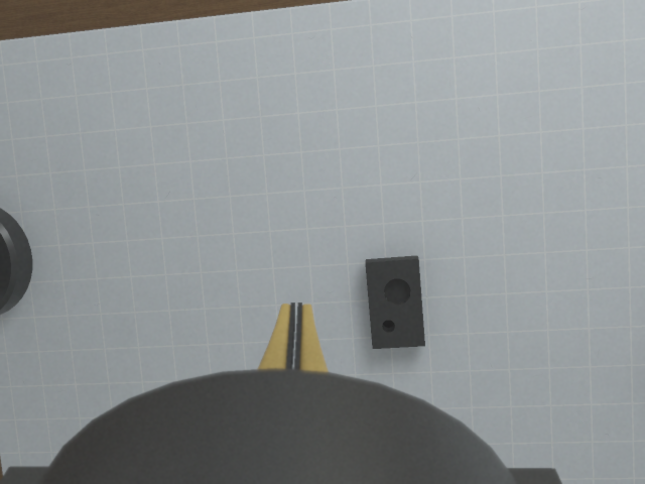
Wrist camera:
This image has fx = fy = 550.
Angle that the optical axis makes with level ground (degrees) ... 81°
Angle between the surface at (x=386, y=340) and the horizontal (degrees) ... 0°
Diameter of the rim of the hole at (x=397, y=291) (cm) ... 2 centimeters
